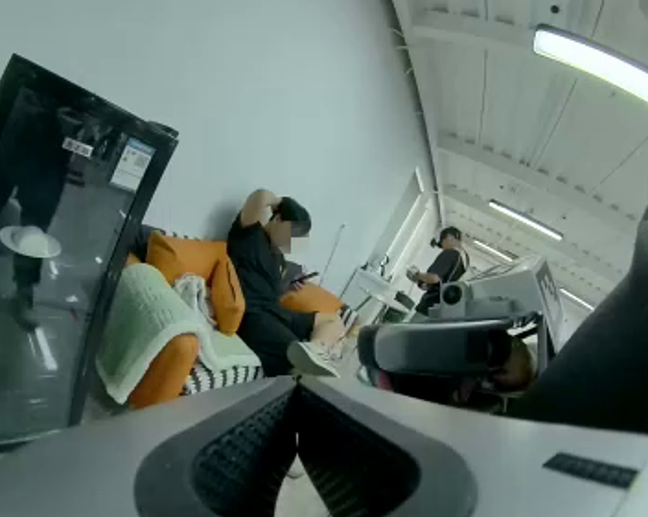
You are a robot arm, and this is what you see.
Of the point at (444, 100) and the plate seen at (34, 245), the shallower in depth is the plate seen at (34, 245).
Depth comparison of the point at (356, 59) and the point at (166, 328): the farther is the point at (356, 59).
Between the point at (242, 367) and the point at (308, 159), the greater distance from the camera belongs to the point at (308, 159).
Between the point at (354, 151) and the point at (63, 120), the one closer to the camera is the point at (63, 120).
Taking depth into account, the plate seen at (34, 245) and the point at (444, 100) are 344 centimeters apart.
